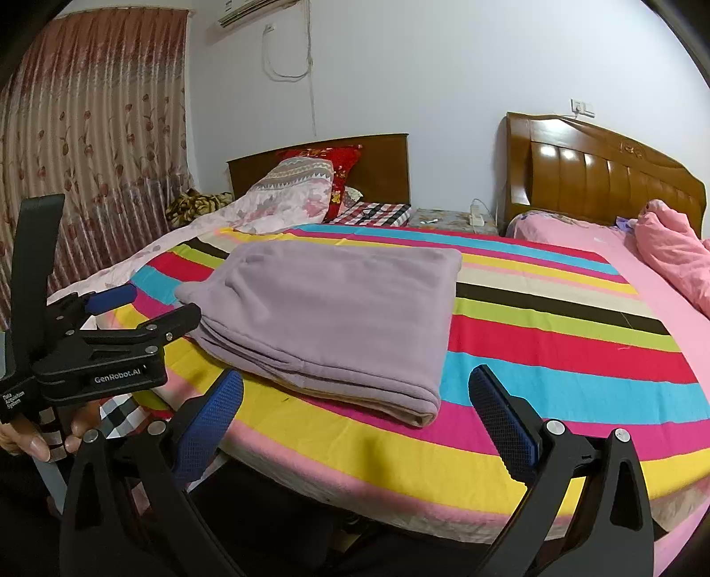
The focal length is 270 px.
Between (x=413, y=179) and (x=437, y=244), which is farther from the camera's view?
(x=413, y=179)

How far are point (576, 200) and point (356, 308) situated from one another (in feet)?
4.989

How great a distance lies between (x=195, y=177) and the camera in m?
2.139

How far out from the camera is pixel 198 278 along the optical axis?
1.545ft

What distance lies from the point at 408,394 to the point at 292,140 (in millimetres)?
1984

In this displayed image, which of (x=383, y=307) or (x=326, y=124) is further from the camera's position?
(x=326, y=124)

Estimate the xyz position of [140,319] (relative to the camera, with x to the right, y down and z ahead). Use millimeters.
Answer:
(-380, 45, 370)

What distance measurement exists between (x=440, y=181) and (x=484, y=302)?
140.9cm

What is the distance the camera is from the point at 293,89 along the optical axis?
150.1 centimetres

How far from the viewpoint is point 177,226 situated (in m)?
1.879

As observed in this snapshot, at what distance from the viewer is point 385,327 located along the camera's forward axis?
236 mm

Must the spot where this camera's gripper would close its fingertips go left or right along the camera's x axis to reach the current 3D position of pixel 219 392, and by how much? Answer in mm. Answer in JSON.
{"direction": "left", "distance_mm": 52}

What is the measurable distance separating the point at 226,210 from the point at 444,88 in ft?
4.938

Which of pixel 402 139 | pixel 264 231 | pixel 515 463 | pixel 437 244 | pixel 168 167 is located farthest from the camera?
pixel 168 167

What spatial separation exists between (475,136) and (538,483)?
1702 mm

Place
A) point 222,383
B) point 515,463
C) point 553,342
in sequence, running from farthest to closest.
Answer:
point 553,342 > point 222,383 > point 515,463

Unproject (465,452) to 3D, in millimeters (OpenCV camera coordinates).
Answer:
(77, 113, 162)

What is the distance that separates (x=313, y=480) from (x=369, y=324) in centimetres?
13.8

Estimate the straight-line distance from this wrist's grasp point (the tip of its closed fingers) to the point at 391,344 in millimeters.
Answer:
91

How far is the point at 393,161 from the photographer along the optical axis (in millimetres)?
1533

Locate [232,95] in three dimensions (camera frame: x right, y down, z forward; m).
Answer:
(-1.017, -1.614, 1.632)

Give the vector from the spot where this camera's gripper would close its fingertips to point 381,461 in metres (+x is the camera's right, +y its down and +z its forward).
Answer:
(0.016, 0.080, 0.036)

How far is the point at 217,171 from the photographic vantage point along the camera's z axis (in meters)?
2.050

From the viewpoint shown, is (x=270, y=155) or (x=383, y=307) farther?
(x=270, y=155)

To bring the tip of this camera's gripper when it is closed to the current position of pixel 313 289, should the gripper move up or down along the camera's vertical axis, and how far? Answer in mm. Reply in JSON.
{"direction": "up", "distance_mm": 41}

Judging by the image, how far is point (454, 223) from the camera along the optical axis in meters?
1.329

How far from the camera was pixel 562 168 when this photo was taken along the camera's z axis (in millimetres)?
1048
